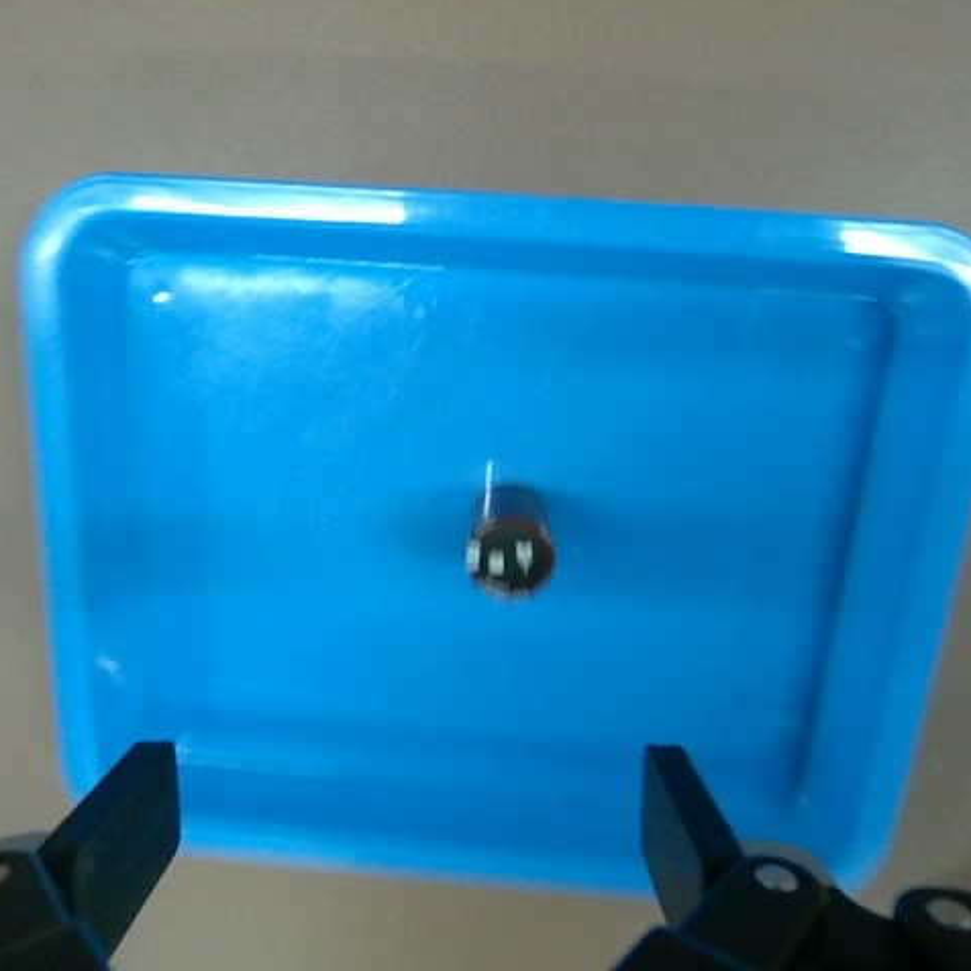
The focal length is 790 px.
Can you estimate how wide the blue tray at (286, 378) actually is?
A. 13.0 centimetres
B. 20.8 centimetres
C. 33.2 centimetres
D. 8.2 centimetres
C
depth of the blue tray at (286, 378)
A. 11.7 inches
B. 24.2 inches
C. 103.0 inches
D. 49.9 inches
A
